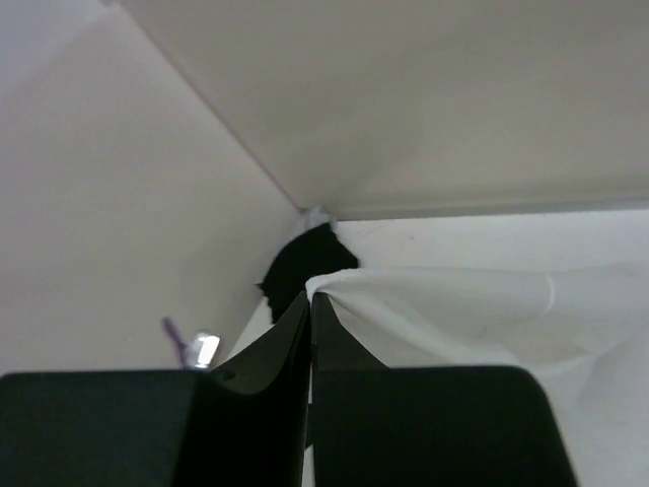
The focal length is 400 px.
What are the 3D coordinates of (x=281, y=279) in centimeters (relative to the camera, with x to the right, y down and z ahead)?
(-8.5, 6.1, 76.1)

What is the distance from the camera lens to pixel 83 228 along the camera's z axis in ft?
2.197

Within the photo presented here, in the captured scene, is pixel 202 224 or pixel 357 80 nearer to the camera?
pixel 357 80

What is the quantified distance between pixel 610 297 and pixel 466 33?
1.116ft

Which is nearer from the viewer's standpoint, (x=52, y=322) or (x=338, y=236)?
(x=52, y=322)

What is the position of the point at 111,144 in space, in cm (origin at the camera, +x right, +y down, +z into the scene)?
(-38.0, -18.1, 69.8)

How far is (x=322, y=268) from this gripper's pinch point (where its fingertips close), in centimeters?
58.5

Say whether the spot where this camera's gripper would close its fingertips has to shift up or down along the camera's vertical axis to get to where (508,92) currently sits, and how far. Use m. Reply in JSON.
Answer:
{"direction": "up", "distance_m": 0.206}

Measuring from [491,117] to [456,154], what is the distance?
0.090 meters

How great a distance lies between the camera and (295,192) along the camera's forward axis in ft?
3.037

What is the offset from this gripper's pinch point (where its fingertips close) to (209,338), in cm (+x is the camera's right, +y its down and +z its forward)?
(-12.6, 8.3, 29.6)

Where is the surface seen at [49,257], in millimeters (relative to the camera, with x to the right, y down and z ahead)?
(-445, 16, 634)

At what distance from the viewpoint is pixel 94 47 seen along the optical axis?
0.675m

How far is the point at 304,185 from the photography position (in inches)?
34.69

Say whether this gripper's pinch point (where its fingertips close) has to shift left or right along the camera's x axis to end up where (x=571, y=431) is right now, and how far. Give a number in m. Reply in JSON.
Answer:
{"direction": "right", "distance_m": 0.249}

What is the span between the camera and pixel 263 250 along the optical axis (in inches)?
37.44

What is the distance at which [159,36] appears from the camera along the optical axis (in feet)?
2.265

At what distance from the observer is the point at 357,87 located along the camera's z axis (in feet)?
1.904

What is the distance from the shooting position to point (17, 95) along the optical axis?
599 millimetres

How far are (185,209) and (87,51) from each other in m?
0.313

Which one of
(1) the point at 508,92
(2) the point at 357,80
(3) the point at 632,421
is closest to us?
(3) the point at 632,421

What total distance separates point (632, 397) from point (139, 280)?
74.2 cm

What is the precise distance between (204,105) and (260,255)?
0.349 meters

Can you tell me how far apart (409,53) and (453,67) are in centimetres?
5.8

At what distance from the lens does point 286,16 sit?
0.534 metres

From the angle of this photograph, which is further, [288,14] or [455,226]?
[455,226]

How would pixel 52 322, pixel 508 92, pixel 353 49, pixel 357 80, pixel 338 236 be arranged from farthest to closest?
pixel 338 236 → pixel 52 322 → pixel 357 80 → pixel 353 49 → pixel 508 92
